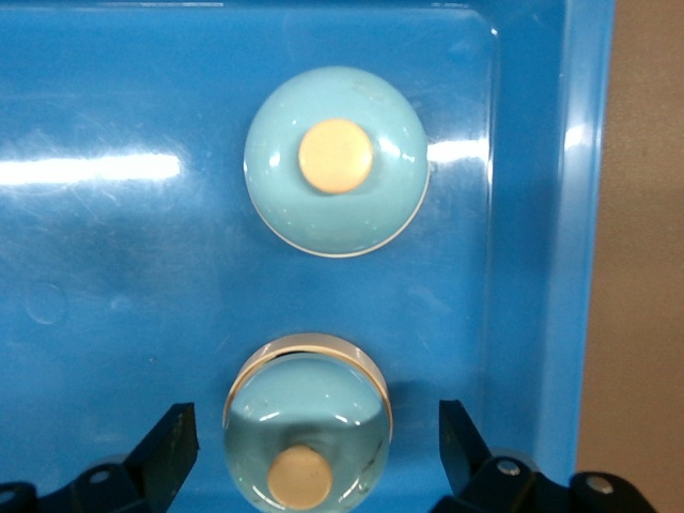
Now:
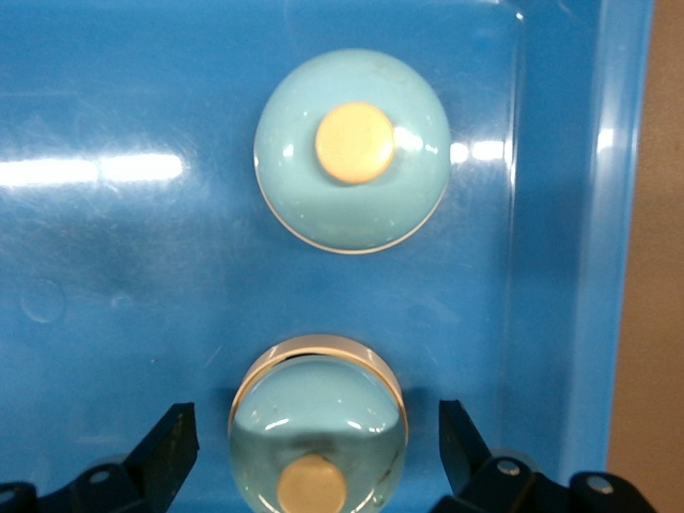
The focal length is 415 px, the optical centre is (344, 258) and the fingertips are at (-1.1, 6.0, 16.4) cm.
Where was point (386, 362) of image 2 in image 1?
[372, 359]
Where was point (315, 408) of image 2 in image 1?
[304, 402]
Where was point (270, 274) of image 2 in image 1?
[262, 276]
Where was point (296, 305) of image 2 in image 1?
[287, 305]
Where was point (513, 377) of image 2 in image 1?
[493, 372]
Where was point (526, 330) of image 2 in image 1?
[503, 329]
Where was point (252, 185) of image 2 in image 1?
[243, 193]
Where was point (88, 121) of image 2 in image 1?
[86, 133]
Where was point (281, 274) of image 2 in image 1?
[272, 276]
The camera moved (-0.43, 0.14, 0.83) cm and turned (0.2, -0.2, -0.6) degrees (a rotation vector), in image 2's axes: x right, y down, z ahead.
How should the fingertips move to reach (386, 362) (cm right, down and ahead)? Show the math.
Match in image 1: (372, 359)
Lens distortion: small, but the parallax is too slight for a reliable depth
Estimated depth ≈ 15.7 cm
Right of the camera = (x - centre x) * depth / focal length = (386 - 344) * 15.7 / 415 = 1.6 cm
Down from the camera = (y - centre y) * depth / focal length = (362 - 258) * 15.7 / 415 = 3.9 cm
From the fingertips = (right, down, depth) - fingertips = (1.6, 3.9, 15.7) - (-1.1, 6.0, 16.4) = (2.7, -2.1, -0.7) cm
Between the fingers? no
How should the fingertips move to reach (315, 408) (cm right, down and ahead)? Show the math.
Match in image 1: (304, 402)
Lens distortion: small
Without the rotation = (304, 402) rotated by (-0.2, 0.2, 0.6) degrees = (304, 403)
Shift in x = 304 - 315 = -11 px
Pixels from centre = 304 - 344 = -40 px
Depth = (focal length * move right - pixels from centre * move ahead) / shift = (415 * (-0.43) - (-40) * 0.83) / (-11) = (-178.45 - (-33.2)) / (-11) = -145.25 / (-11) = 13.2 cm
Right of the camera = (x - centre x) * depth / focal length = (315 - 344) * 13.2 / 415 = -0.9 cm
Down from the camera = (y - centre y) * depth / focal length = (408 - 258) * 13.2 / 415 = 4.8 cm
From the fingertips = (right, down, depth) - fingertips = (-0.9, 4.8, 13.2) - (-1.1, 6.0, 16.4) = (0.2, -1.2, -3.2) cm
Between the fingers? maybe
